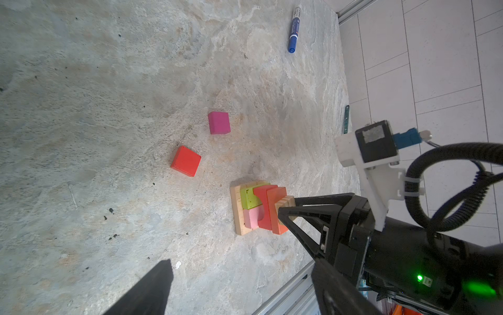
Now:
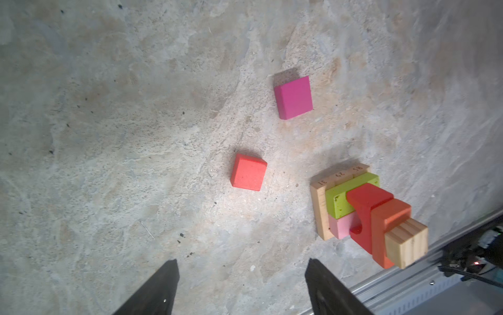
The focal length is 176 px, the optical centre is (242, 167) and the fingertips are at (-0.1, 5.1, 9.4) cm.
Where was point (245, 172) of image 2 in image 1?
[184, 158]
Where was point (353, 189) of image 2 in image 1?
[257, 186]
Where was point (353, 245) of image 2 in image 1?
[263, 250]
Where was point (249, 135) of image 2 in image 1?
[189, 137]
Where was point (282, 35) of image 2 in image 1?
[213, 91]
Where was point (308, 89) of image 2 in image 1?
[227, 119]
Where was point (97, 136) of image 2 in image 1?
[61, 95]
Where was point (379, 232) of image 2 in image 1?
[272, 205]
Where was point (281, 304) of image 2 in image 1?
out of view
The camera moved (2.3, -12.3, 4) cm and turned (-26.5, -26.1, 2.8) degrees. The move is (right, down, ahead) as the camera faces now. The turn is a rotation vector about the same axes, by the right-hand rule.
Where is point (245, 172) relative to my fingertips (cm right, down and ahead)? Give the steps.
Match in image 1: (184, 158)
Lens distortion: small
Corrected for the turn = (184, 158) rotated by (26.5, 26.1, -2.8) degrees = (263, 70)
Disparity in y = 70 - 172 = -102 px
Pixels from centre = 70 - 167 = -97 px
Depth = (focal length * move down - pixels from centre * move ahead) / disparity = (176 * (-12.3) - (-97) * 4) / (-102) = (-2164.8 - (-388)) / (-102) = -1776.8 / (-102) = 17.4 cm
Right of the camera = (x - centre x) * depth / focal length = (245 - 242) * 17.4 / 176 = 0.3 cm
Down from the camera = (y - centre y) * depth / focal length = (172 - 167) * 17.4 / 176 = 0.5 cm
From the fingertips = (right, down, depth) - fingertips = (0.3, 0.5, 17.4) - (-0.1, 5.1, 9.4) = (0.4, -4.6, 8.0) cm
Would closing now pinch that exact spot? no
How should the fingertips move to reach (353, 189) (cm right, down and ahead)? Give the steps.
Match in image 1: (257, 186)
Lens distortion: small
Corrected for the turn = (257, 186) rotated by (26.5, 26.1, -2.8) degrees = (353, 93)
Disparity in y = 93 - 189 = -96 px
Pixels from centre = 93 - 167 = -74 px
Depth = (focal length * move down - pixels from centre * move ahead) / disparity = (176 * (-12.3) - (-74) * 4) / (-96) = (-2164.8 - (-296)) / (-96) = -1868.8 / (-96) = 19.5 cm
Right of the camera: about 12.4 cm
Down from the camera: about 2.2 cm
From the fingertips = (right, down, depth) - fingertips = (12.4, 2.2, 19.5) - (-0.1, 5.1, 9.4) = (12.5, -2.9, 10.1) cm
Would closing now pinch that exact spot? no
